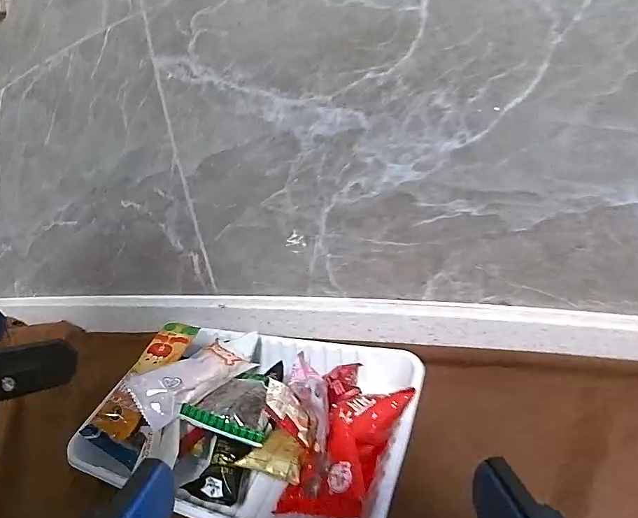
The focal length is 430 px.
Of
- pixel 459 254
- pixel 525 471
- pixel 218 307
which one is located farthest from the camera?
pixel 218 307

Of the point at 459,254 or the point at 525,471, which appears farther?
the point at 459,254

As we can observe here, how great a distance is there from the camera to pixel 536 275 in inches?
12.87

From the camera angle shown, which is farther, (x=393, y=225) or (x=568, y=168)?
(x=393, y=225)

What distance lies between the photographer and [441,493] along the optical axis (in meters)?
0.256

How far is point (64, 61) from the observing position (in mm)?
345

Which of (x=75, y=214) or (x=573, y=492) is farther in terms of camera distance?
(x=75, y=214)

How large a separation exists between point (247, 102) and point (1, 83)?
0.328m

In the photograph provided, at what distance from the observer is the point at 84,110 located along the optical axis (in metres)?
0.369

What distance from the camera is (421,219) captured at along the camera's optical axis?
33.7cm

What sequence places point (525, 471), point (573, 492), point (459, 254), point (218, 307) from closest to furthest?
point (573, 492), point (525, 471), point (459, 254), point (218, 307)

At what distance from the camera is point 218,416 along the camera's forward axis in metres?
0.282

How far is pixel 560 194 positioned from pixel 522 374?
6.31 inches

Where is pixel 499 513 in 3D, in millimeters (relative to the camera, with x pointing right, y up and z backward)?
(44, -59, -82)

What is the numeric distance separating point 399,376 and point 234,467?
0.159m

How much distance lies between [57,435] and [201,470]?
0.199 meters

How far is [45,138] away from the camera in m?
0.396

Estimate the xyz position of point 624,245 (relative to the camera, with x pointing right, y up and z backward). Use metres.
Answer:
(0.248, 0.025, -0.288)

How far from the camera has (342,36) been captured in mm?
285

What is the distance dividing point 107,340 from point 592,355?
1.755 feet

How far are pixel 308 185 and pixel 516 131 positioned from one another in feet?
0.557

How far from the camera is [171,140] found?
363 mm

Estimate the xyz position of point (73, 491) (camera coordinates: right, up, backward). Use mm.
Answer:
(-219, -191, -289)
